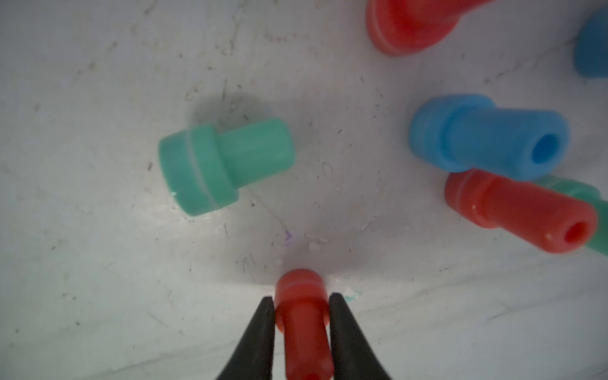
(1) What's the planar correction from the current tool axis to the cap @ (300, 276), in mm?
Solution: left by 0 millimetres / up by 6 millimetres
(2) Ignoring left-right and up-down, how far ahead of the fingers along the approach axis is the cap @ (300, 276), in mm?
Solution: 11 millimetres
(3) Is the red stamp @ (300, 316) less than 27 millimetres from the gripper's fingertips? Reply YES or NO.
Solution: YES
